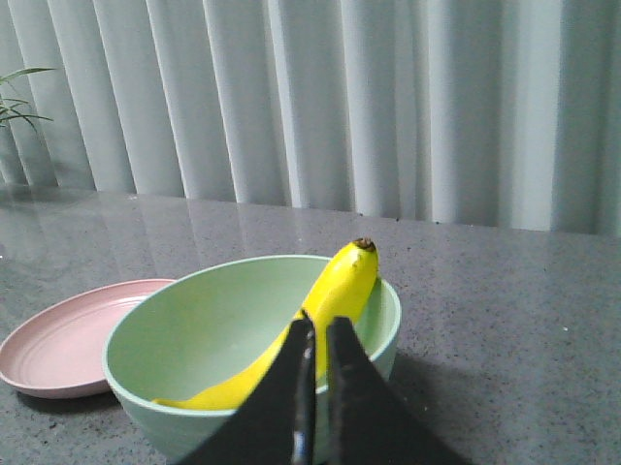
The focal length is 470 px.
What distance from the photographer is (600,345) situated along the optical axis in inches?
16.02

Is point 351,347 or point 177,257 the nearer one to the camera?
point 351,347

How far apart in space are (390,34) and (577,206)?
0.347m

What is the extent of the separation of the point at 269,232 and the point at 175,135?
1.067 ft

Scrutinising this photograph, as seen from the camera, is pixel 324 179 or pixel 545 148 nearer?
pixel 545 148

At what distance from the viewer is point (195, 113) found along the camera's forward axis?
0.899 meters

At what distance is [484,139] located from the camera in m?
0.662

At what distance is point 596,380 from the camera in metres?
0.366

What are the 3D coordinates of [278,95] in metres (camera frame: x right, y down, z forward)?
(-0.059, -0.213, 0.796)

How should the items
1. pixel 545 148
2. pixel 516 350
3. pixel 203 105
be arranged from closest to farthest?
pixel 516 350
pixel 545 148
pixel 203 105

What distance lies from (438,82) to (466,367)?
0.408 metres

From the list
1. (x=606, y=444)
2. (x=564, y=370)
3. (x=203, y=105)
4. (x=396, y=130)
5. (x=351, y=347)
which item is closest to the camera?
(x=351, y=347)

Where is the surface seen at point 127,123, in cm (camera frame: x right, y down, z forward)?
(-39.0, -20.7, 99.8)

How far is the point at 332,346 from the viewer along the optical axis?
9.6cm

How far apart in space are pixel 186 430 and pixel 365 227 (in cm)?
52.9

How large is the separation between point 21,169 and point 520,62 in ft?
4.109

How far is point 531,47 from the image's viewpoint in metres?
0.592

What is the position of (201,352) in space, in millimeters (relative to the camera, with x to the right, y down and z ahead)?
(-93, 107, 391)

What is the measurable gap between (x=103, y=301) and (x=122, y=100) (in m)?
0.565

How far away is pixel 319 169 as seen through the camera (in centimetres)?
81.2

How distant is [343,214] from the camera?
0.814 meters

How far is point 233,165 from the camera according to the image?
894 mm

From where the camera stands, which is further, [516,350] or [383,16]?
[383,16]
